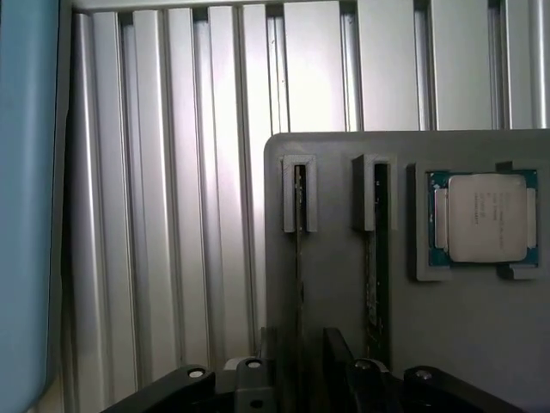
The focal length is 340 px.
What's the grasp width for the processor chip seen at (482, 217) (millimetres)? 39
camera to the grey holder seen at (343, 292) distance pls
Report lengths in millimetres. 174
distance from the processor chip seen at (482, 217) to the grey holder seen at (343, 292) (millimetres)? 76
